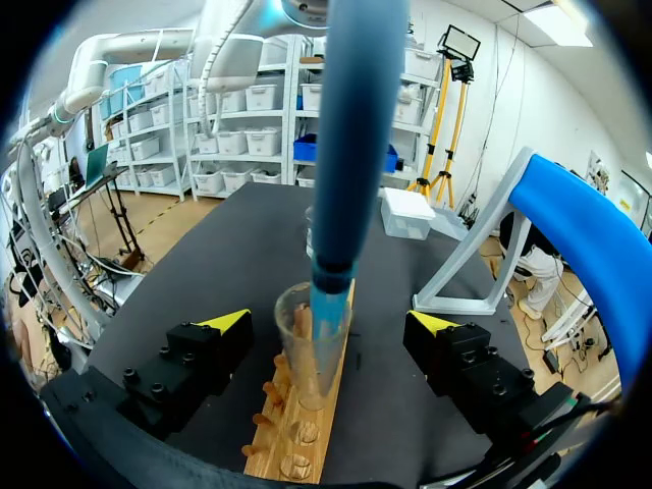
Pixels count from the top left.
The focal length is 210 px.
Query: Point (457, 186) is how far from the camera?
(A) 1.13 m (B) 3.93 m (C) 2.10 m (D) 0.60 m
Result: C
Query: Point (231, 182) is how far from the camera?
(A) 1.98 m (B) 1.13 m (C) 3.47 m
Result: A
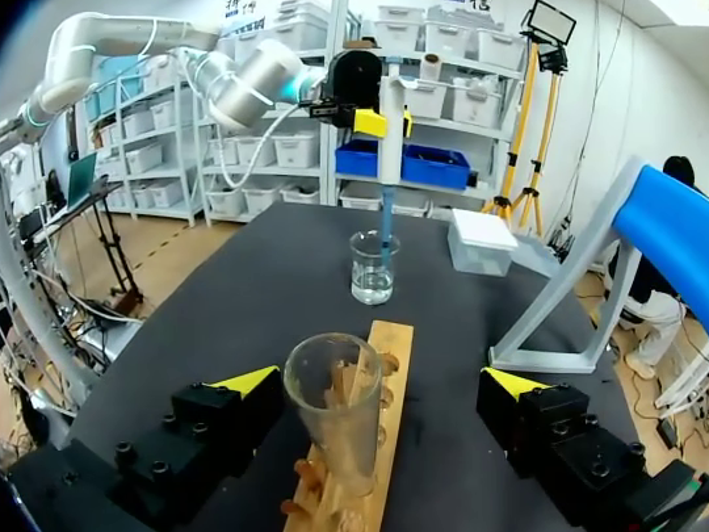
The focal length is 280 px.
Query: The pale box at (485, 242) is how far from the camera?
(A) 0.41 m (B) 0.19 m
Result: A
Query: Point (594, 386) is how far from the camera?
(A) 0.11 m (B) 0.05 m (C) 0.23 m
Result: C
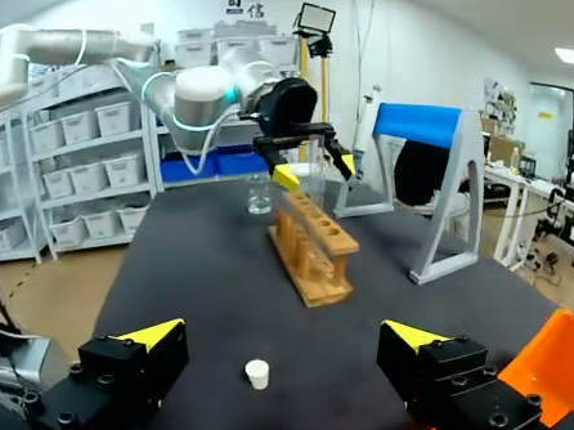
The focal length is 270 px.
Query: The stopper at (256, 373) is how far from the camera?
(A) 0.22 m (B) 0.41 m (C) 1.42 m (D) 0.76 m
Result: A
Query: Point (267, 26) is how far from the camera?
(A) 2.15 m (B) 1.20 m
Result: A
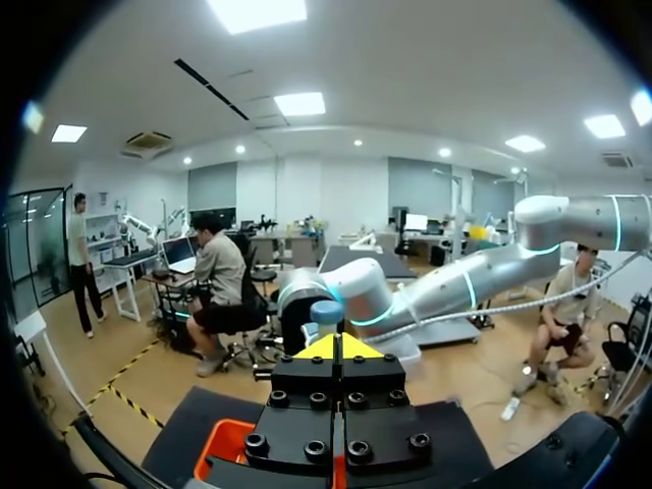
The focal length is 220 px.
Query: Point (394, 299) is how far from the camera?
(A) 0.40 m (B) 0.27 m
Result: A
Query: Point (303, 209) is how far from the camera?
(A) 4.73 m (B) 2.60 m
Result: A
